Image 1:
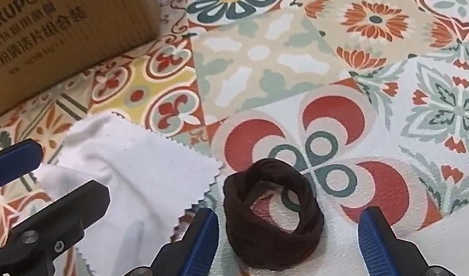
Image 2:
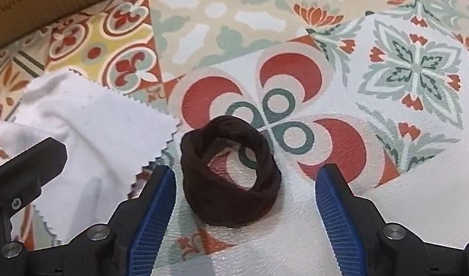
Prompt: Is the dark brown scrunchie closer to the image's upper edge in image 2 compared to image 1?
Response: Yes.

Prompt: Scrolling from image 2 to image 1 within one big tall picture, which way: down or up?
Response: Up.

